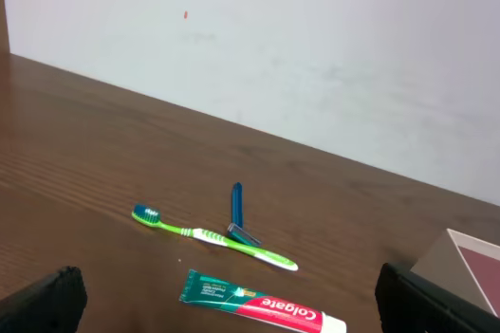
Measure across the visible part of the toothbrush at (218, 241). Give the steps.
Real size ≈ 18.4 cm
Edge pixels: (133, 210), (295, 270)
Size in pixels = √((295 - 133)² + (270 - 210)²) = 173 px
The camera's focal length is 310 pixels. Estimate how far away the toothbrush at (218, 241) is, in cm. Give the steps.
Distance = focal length × real size / size in pixels = 310 × 18.4 / 173 = 33.0 cm
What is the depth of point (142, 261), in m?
0.291
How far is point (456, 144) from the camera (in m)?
0.562
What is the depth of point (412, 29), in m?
0.486
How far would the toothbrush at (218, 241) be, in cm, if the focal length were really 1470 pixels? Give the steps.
Distance = focal length × real size / size in pixels = 1470 × 18.4 / 173 = 156.3 cm
